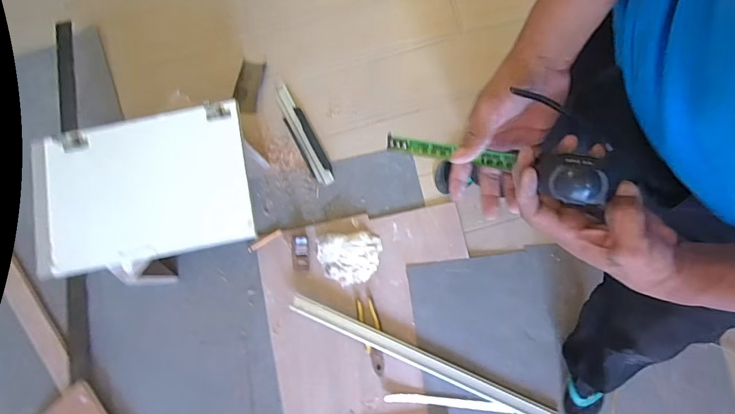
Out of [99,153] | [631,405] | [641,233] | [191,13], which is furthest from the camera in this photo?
[191,13]

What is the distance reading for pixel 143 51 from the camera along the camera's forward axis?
133.3 cm

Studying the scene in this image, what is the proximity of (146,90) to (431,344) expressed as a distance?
115.5cm

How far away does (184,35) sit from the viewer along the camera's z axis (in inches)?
52.62

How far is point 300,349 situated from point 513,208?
2.950ft

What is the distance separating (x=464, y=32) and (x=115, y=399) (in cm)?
147.4

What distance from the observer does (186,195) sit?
3.415ft

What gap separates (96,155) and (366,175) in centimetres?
69.4

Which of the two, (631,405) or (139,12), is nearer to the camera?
(631,405)

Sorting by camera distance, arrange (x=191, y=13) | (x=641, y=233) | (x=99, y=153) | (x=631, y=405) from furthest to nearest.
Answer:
1. (x=191, y=13)
2. (x=631, y=405)
3. (x=99, y=153)
4. (x=641, y=233)

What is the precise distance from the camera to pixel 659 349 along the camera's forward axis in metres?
0.665

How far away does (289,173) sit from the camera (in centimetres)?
127.3

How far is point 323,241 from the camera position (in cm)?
122.0

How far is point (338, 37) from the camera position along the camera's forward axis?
1.365m

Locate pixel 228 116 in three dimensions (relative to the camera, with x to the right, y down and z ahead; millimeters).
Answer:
(-340, -221, 1041)

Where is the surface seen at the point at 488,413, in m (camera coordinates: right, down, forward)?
(0.321, 0.547, 1.131)

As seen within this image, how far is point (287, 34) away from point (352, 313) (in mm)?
894

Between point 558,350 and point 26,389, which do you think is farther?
point 26,389

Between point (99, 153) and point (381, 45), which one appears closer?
point (99, 153)

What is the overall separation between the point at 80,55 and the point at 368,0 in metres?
0.908

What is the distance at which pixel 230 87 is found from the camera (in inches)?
53.85

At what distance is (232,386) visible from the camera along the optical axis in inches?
46.76

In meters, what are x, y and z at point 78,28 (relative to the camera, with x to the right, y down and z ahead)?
(-0.893, -0.550, 1.318)
